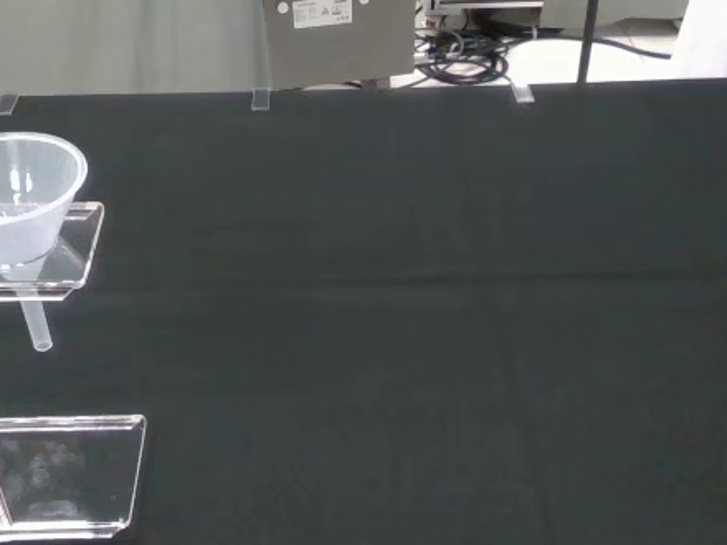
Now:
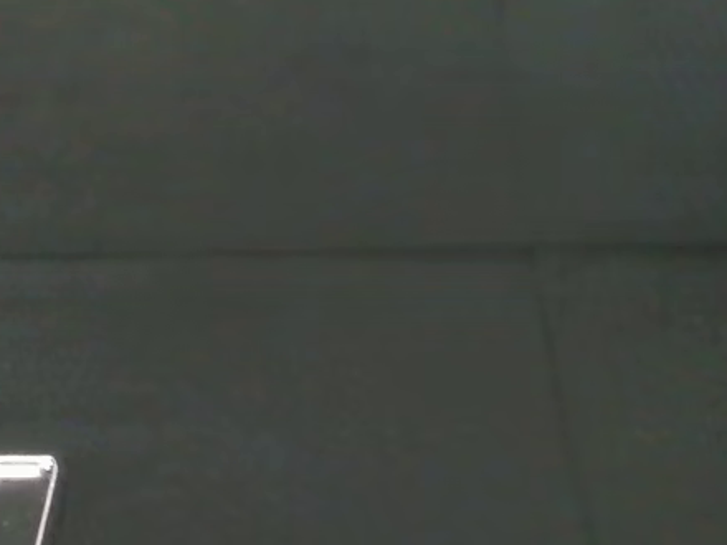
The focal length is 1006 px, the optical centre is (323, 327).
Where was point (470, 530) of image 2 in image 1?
[448, 458]
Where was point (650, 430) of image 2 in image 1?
[574, 394]
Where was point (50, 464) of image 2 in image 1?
[141, 419]
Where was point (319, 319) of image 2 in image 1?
[330, 328]
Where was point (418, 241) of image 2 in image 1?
[401, 277]
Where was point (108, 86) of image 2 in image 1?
[157, 175]
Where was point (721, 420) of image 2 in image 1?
[625, 388]
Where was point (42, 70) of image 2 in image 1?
[105, 164]
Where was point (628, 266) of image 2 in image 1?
[556, 292]
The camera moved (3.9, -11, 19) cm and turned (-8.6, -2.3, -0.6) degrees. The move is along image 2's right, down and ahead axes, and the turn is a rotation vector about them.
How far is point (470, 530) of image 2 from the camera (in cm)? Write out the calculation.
In image 1: (448, 458)
Lens distortion: small
Without the rotation = (448, 458) rotated by (8.6, 2.3, 0.6) degrees = (488, 308)
Shift in y = 308 - 530 = -222 px
Pixels from centre = 308 - 327 = -19 px
Depth = (focal length × move down - pixels from centre × move ahead) / shift = (1006 × (-11) - (-19) × 19) / (-222) = (-11066 - (-361)) / (-222) = -10705 / (-222) = 48.2 cm
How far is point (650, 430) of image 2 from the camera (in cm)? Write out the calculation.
In image 1: (574, 394)
Lens distortion: small
Without the rotation = (574, 394) rotated by (8.6, 2.3, 0.6) degrees = (618, 245)
Shift in y = 245 - 430 = -185 px
Pixels from centre = 245 - 327 = -82 px
Depth = (focal length × move down - pixels from centre × move ahead) / shift = (1006 × (-11) - (-82) × 19) / (-185) = (-11066 - (-1558)) / (-185) = -9508 / (-185) = 51.4 cm
